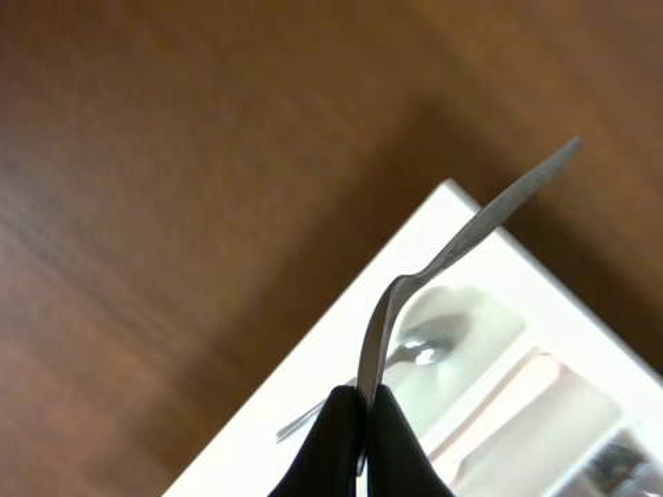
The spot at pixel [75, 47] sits 10.6 inches from the camera.
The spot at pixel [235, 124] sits 10.8 inches from the camera.
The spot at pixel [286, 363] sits 9.6 inches from the camera.
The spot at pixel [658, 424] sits 9.7 inches from the camera.
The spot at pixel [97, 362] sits 11.9 inches from the camera.
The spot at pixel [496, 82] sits 10.4 inches from the camera.
